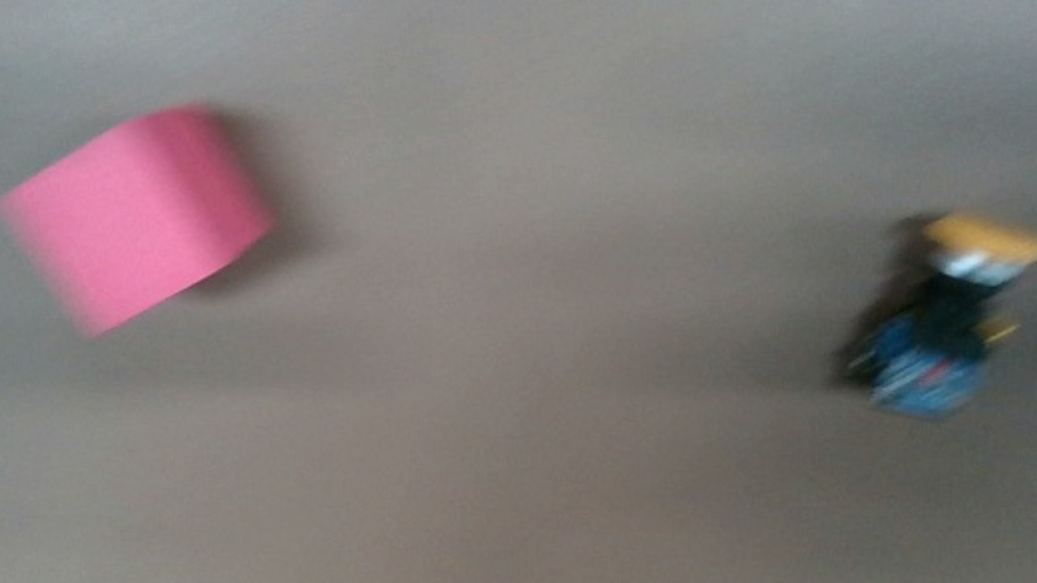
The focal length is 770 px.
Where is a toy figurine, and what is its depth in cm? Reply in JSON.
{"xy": [942, 315], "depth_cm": 31.0}
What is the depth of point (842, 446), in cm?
36.2
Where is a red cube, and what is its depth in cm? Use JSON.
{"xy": [134, 217], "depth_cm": 27.1}
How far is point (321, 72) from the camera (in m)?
0.304
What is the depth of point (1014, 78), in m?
0.290
